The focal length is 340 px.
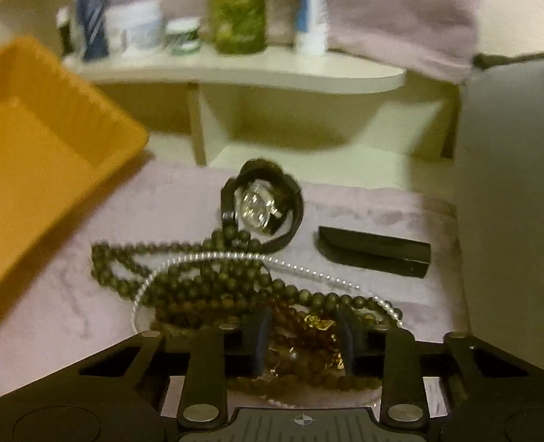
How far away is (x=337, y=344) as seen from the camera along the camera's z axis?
0.553 feet

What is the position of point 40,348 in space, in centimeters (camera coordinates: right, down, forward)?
(-14.9, 7.8, 17.5)

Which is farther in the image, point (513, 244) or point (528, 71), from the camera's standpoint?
point (528, 71)

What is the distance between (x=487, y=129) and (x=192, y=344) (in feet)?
0.719

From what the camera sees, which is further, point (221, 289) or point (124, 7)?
point (124, 7)

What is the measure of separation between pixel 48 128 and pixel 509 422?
1.340 ft

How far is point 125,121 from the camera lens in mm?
293

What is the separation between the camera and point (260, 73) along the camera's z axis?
0.826 feet

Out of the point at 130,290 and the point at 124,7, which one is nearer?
the point at 130,290

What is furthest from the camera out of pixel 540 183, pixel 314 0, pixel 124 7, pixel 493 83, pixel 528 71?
pixel 124 7

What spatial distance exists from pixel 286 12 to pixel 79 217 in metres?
0.256

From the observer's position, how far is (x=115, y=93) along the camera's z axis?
0.387 meters

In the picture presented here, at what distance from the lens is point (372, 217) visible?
258 millimetres

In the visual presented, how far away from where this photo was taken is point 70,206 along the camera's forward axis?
0.224m

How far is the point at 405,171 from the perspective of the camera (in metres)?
0.324

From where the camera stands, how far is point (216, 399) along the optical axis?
0.198 ft

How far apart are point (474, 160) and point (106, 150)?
31.7cm

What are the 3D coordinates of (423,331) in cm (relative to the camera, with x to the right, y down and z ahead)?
(8.7, 6.4, 18.2)

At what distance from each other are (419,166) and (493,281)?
0.194m

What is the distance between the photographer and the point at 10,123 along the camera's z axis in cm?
28.3

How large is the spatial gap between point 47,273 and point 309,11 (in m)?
0.288

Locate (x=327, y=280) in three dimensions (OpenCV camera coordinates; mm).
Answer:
(35, 37, 216)

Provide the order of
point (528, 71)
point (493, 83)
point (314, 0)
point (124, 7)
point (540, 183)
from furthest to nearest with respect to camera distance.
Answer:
point (124, 7) → point (314, 0) → point (493, 83) → point (528, 71) → point (540, 183)
